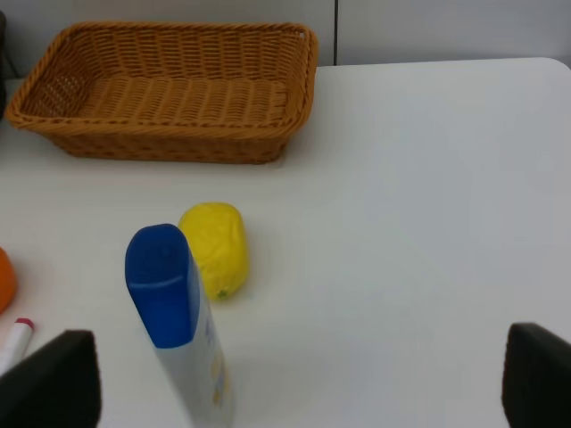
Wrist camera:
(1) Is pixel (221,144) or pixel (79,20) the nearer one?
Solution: Pixel (221,144)
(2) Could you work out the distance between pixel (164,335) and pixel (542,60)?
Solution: 23.4 inches
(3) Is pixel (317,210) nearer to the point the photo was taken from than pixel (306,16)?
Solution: Yes
